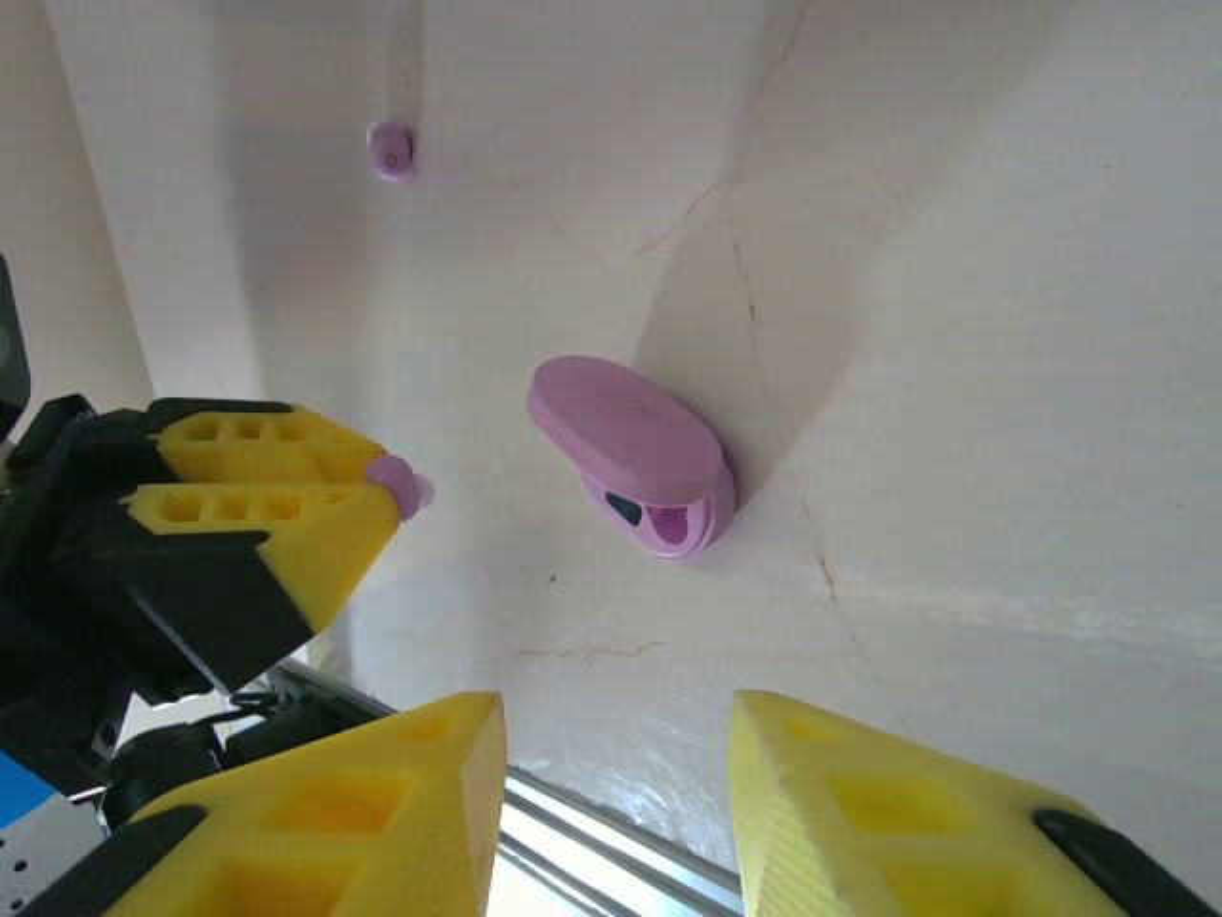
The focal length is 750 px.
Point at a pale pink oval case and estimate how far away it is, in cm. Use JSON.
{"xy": [646, 457], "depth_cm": 18.7}
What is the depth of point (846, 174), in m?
0.18
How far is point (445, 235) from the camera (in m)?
0.30
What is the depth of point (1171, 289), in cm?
13.8
